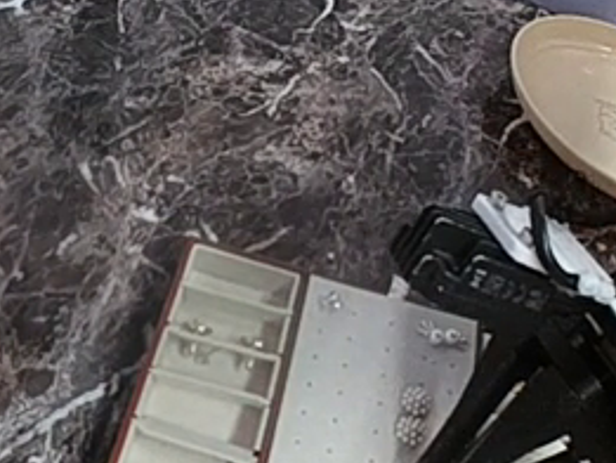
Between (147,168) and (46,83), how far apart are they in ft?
0.308

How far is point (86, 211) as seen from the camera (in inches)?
16.43

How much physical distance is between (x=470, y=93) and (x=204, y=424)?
324 millimetres

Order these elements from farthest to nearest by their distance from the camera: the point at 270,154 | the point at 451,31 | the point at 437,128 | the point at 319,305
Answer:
the point at 451,31 > the point at 437,128 > the point at 270,154 > the point at 319,305

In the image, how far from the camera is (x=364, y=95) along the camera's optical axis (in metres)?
0.527

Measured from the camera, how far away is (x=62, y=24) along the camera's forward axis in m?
0.512

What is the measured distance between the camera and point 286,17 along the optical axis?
566 mm

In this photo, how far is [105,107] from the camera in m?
0.469

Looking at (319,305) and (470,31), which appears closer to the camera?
(319,305)

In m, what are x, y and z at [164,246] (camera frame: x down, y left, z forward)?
(0.008, 0.074, 0.413)

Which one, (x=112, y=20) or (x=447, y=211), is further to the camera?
(x=112, y=20)

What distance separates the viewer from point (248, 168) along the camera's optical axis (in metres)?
0.462

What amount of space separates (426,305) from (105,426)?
179 mm

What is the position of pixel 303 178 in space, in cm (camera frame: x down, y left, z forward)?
(-3.0, 0.3, 46.6)

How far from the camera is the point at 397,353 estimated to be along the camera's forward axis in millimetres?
374

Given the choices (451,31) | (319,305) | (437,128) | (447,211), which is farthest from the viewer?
(451,31)

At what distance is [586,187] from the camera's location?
20.48 inches

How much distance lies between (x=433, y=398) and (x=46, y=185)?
0.756 feet

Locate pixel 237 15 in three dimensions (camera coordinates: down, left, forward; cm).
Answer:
(-15.2, 4.8, 55.8)

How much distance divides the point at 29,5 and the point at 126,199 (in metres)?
0.190

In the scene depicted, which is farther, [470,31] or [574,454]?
[470,31]

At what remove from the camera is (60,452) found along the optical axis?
330 millimetres

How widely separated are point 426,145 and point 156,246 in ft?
0.629
